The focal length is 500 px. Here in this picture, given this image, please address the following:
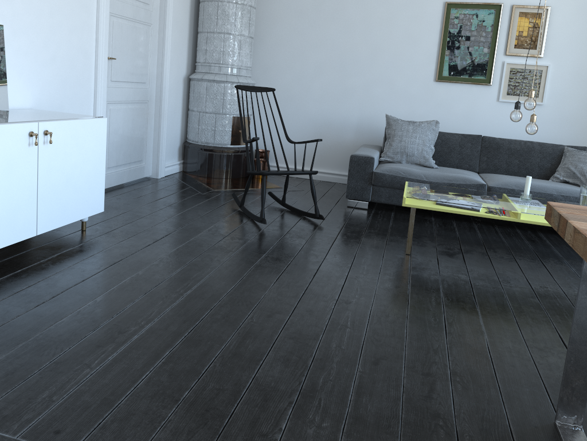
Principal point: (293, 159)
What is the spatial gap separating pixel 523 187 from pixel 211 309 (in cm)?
300

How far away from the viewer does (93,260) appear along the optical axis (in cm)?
275

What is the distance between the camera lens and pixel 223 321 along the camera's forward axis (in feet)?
7.18

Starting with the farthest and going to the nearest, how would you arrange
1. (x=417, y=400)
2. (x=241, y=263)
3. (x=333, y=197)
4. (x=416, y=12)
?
(x=416, y=12) > (x=333, y=197) > (x=241, y=263) > (x=417, y=400)

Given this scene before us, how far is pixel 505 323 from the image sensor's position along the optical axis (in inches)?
95.6

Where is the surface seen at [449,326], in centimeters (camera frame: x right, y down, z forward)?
(72, 77, 234)

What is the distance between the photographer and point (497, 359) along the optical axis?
2075 millimetres

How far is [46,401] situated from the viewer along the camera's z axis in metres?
1.57

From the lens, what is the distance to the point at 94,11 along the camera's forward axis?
384cm

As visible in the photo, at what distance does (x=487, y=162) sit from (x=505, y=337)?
289 cm

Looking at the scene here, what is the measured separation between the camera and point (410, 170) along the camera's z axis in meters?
4.52

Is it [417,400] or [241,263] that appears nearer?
[417,400]

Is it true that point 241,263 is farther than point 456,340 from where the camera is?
Yes

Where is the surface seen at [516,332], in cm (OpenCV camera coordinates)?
(104, 80, 235)

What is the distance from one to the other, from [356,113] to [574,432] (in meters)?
4.20

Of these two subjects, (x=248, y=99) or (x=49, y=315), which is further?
(x=248, y=99)

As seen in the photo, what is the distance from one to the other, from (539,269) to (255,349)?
217 cm

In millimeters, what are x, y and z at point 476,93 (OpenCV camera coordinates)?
(1901, -696, 5257)

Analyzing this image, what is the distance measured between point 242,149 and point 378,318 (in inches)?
131

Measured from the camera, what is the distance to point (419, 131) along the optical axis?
485 cm

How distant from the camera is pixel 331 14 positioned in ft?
18.1

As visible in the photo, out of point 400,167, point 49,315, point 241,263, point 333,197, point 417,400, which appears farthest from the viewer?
point 333,197

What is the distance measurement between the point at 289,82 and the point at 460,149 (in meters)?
2.00
